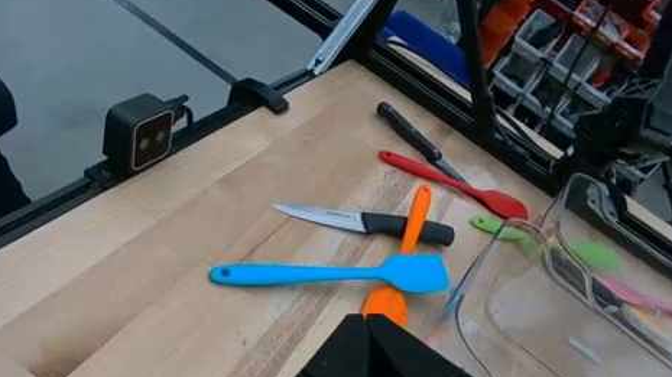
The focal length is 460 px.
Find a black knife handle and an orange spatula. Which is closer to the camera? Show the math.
Black knife handle: at (403, 127), depth ≈ 59.5 cm
Orange spatula: at (383, 302), depth ≈ 38.7 cm
Comparison: 38.7 < 59.5
Answer: orange spatula
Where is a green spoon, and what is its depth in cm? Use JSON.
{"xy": [599, 256], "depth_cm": 60.7}
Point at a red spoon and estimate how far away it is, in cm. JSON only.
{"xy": [503, 204], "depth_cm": 58.8}
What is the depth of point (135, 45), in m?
2.033
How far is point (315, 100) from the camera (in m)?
0.573
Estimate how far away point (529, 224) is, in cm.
58.6
